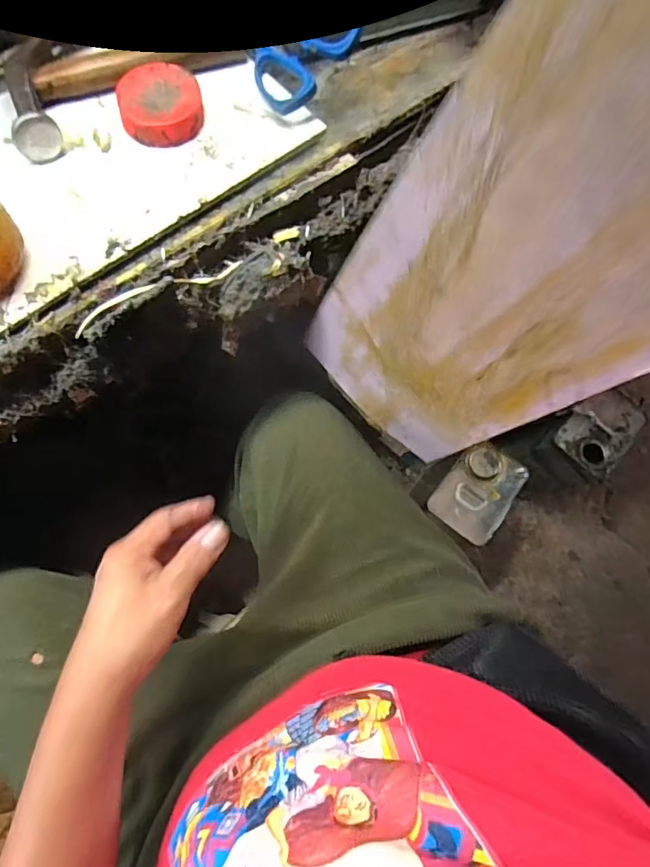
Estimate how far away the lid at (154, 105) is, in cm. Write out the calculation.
Opposite edges: (117, 105), (203, 105)
Physical size: about 6.8 cm
Size in the image = 203 - 117 = 86 px
Focal length: about 520 px
Depth = focal length * physical size / size in the image = 520 * 6.8 / 86 = 41.1 cm
